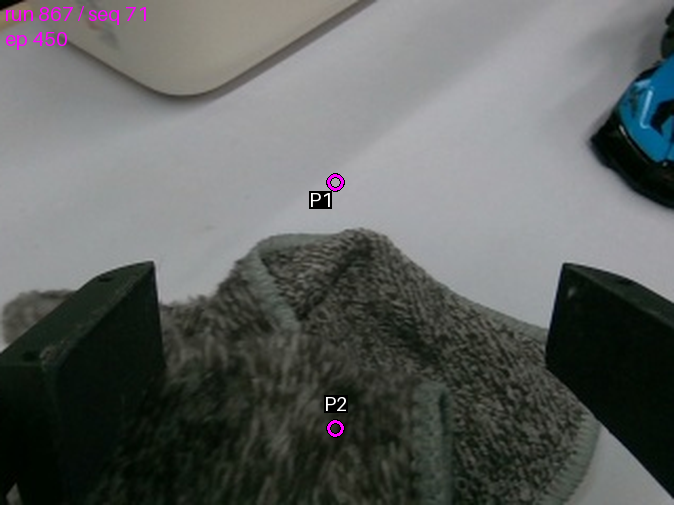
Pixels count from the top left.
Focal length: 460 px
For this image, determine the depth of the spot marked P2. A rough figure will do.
10 cm
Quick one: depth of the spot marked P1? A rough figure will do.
19 cm
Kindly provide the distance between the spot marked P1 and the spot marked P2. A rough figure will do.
12 cm
